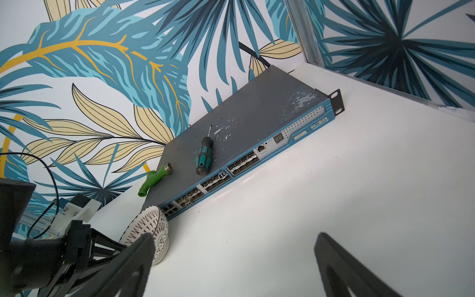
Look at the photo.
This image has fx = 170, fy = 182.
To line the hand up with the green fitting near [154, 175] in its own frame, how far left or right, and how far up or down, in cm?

Left 20cm, then down 16cm

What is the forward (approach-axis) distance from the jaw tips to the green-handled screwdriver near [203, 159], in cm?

21cm

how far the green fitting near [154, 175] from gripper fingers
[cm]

38cm

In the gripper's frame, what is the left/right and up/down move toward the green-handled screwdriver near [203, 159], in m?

Left 0.06m, then down 0.08m

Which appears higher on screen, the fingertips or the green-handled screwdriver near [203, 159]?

The green-handled screwdriver near [203, 159]

